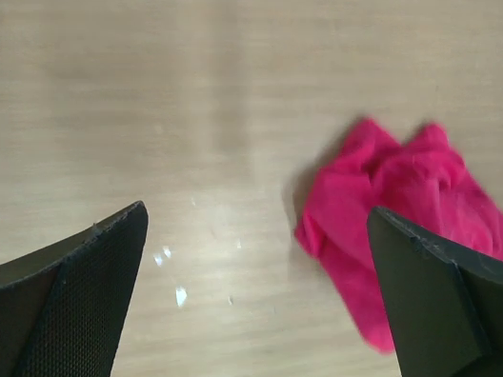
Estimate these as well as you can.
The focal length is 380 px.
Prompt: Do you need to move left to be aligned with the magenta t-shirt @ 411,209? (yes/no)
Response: No.

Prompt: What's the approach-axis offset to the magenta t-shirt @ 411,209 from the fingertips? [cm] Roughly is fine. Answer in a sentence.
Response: Depth-wise, along the approach, the magenta t-shirt @ 411,209 lies in front of the fingers by 8 centimeters.

